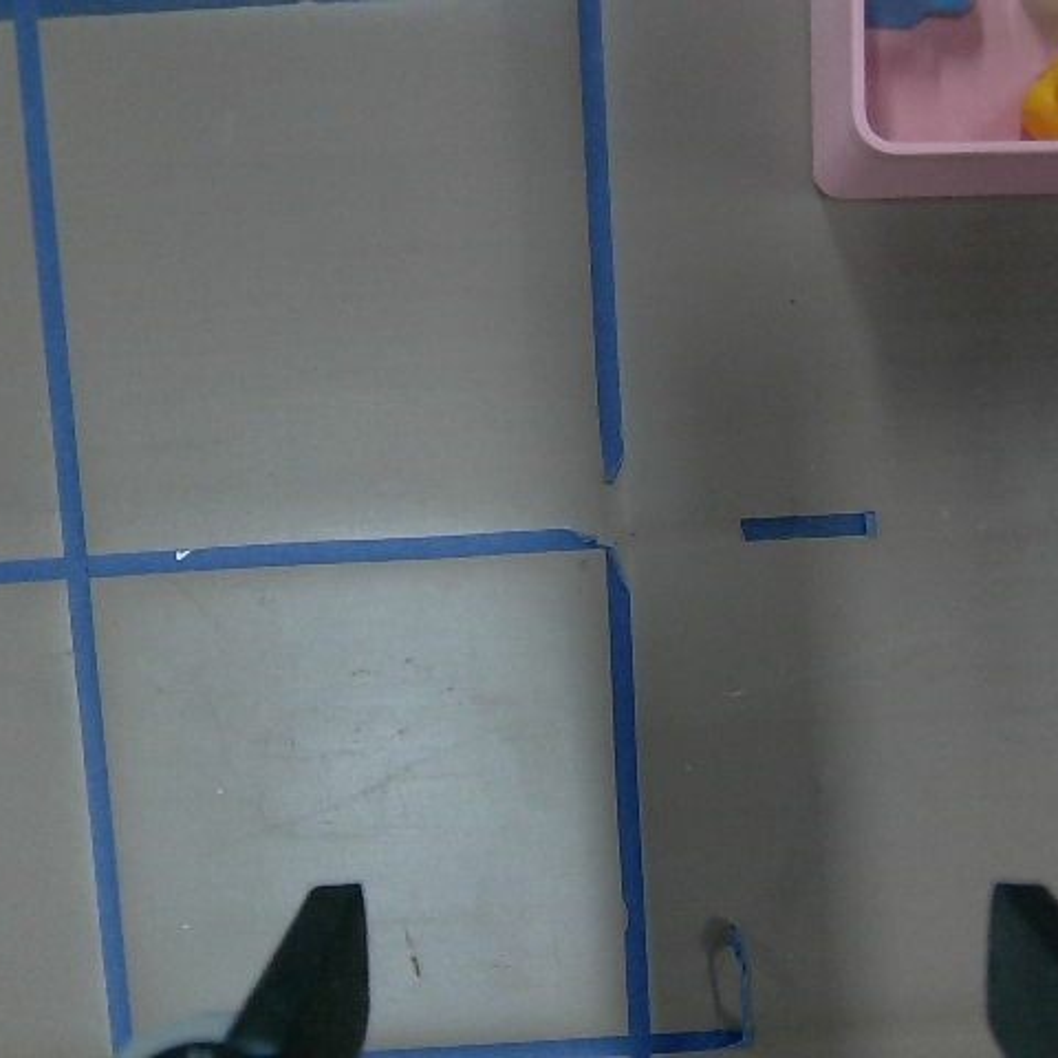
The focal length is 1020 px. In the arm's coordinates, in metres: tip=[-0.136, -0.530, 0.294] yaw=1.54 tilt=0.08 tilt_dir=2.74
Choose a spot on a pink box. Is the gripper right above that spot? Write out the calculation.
Pink box: at (915, 104)
Where the gripper would land: (620, 631)
Offset right in the picture ≈ 0.131 m
Offset up in the picture ≈ 0.228 m
Picture right, in the arm's axes = (cos(yaw), sin(yaw)) = (cos(1.54), sin(1.54)) = (0.031, 1.000)
Picture up, in the arm's axes = (-sin(yaw), cos(yaw)) = (-1.000, 0.031)
Move = offset right × picture right + offset up × picture up = 0.131 × (0.031, 1.000) + 0.228 × (-1.000, 0.031) = (-0.224, 0.138) m
New position = tip + move = (-0.136, -0.530) + (-0.224, 0.138) = (-0.360, -0.392) m
Distance to move = √((-0.224)² + 0.138²) = 0.263 m
Lined up (within 0.02 m)? 0.263 ≥ 0.02, so no
